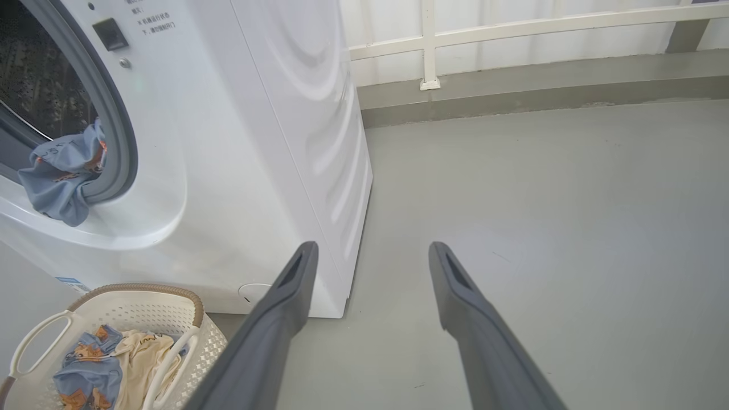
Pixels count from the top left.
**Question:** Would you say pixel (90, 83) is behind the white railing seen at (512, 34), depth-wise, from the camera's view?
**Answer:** no

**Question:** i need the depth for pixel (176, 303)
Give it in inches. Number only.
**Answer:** 17.4

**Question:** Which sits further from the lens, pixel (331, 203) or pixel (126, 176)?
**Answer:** pixel (331, 203)

